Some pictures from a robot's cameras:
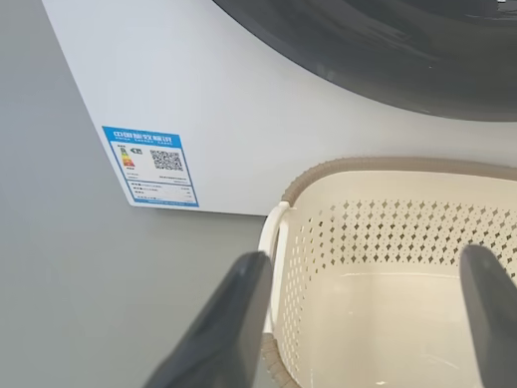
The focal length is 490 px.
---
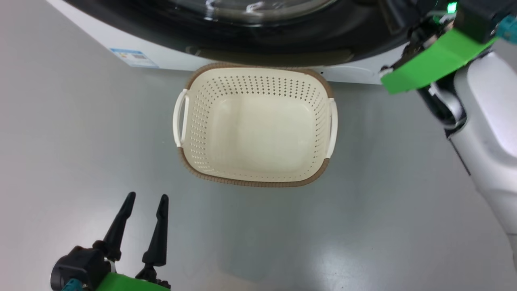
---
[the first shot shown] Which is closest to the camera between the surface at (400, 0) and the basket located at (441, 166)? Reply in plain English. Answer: Out of the surface at (400, 0) and the basket located at (441, 166), closest to the camera is the surface at (400, 0).
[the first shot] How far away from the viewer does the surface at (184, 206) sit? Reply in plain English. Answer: The estimated depth of the surface at (184, 206) from the camera is 54.0 cm.
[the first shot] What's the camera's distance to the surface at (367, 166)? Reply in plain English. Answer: From the look of it, the surface at (367, 166) is 41.6 cm from the camera.
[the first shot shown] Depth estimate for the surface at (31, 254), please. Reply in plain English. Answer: From where the picture was taken, the surface at (31, 254) is about 54.7 cm away.
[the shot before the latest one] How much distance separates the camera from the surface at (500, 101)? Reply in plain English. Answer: The distance between the camera and the surface at (500, 101) comes out to 30.4 cm.
